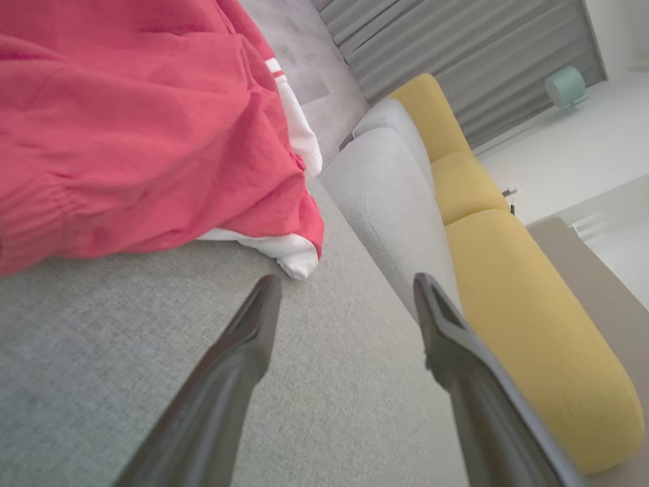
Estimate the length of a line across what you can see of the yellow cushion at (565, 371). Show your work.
Physical size ≈ 110.7 cm
Edges: (458, 220), (628, 459)
Size in pixels = √((628 − 458)² + (459 − 220)²) = 293 px
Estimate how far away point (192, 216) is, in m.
0.158
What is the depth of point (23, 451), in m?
0.097
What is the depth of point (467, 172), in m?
2.130
